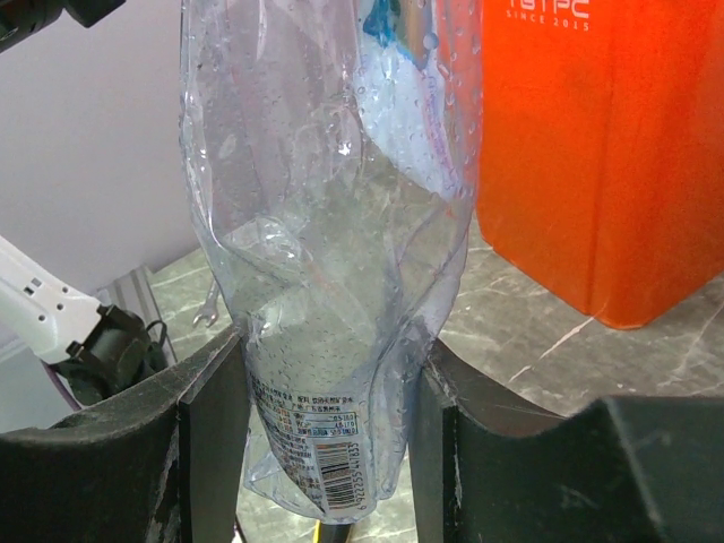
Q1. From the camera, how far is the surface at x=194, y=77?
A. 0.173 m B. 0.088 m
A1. B.

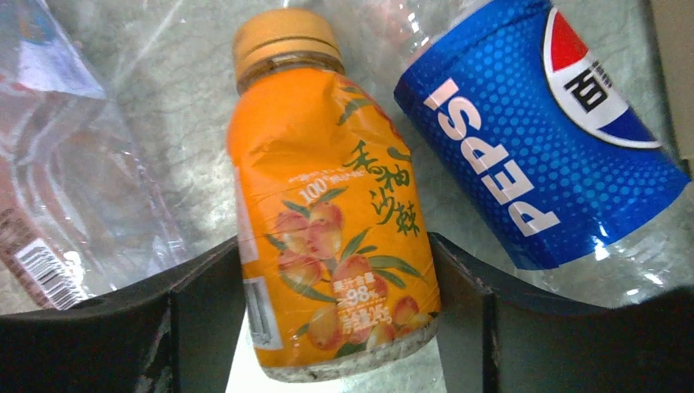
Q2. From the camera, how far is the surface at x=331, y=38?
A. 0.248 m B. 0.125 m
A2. B.

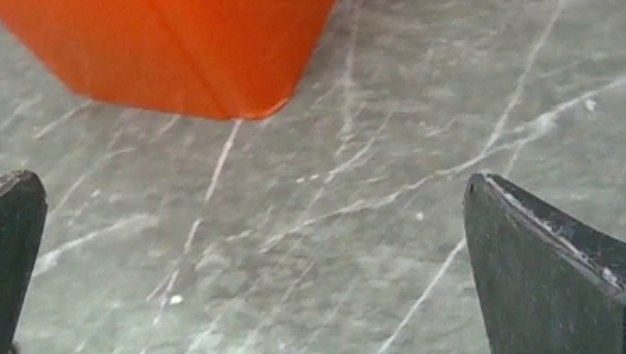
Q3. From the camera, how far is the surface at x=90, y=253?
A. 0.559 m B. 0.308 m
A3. A.

